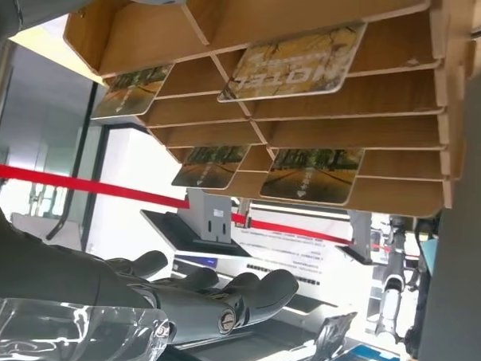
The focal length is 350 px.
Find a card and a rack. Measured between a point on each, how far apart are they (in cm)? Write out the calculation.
Card: at (314, 173), depth ≈ 20.5 cm
Rack: at (138, 37), depth ≈ 21.4 cm
Offset in the image plane ≈ 13.7 cm
Depth offset = 21.4 - 20.5 = 0.9 cm
Distance = sqrt(offset in the image plane^2 + depth offset^2) = sqrt(13.7^2 + 0.9^2) = 13.7 cm
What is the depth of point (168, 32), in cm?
19.8
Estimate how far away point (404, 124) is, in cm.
18.5
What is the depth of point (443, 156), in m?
0.177
